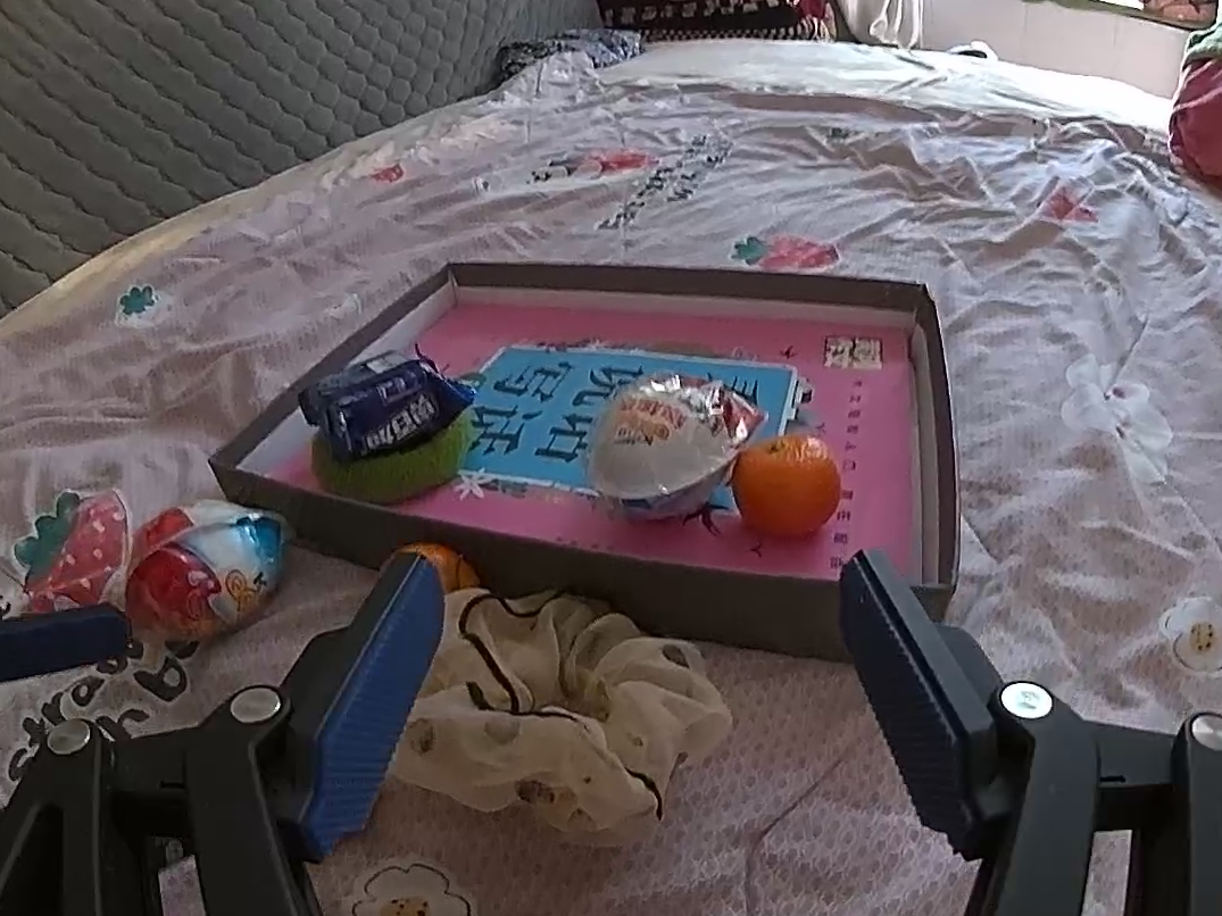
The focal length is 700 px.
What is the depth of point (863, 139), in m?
0.682
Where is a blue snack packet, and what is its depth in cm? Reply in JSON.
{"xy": [390, 401], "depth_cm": 27.8}
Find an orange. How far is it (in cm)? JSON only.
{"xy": [788, 484], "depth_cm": 23.6}
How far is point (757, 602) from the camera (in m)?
0.204
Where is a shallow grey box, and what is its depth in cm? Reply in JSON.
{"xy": [769, 613], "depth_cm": 20.5}
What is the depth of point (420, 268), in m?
0.495
